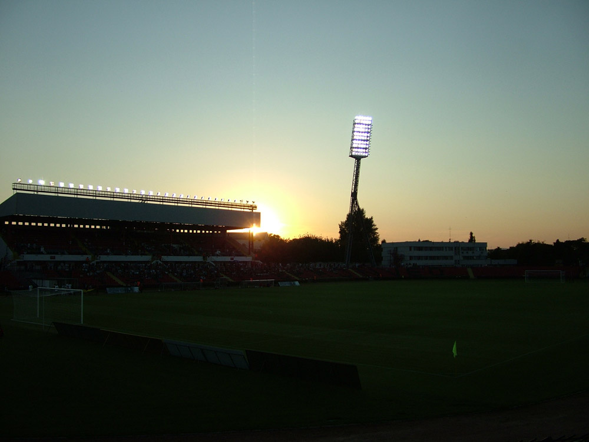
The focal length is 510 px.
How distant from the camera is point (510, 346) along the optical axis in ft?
61.5

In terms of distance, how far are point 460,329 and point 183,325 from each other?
13.5 m

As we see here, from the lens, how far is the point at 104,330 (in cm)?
1867

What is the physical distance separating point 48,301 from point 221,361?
20.0 m

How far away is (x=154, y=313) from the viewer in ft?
102

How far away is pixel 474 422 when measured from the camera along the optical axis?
10031 mm

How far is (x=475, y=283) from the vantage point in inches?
2682

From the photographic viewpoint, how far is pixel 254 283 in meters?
64.9

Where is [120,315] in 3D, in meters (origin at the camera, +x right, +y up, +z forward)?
(-10.40, -5.65, 30.23)

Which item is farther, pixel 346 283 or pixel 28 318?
pixel 346 283

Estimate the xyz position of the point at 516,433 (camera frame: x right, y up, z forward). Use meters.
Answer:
(4.05, -3.88, 9.25)

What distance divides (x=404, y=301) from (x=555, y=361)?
22641 mm

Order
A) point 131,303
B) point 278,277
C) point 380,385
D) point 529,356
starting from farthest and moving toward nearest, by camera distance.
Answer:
point 278,277 → point 131,303 → point 529,356 → point 380,385

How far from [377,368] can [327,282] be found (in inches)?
2287

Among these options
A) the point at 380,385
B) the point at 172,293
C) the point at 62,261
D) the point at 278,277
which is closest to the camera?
the point at 380,385

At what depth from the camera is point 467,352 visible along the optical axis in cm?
1777

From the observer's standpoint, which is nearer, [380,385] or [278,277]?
[380,385]

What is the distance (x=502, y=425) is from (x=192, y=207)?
65.4 metres

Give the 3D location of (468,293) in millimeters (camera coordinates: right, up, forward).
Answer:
(16369, -6786, 47594)

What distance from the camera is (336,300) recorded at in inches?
1582

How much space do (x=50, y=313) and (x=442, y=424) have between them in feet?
79.2

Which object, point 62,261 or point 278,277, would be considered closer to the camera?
point 62,261

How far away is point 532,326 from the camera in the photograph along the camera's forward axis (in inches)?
949
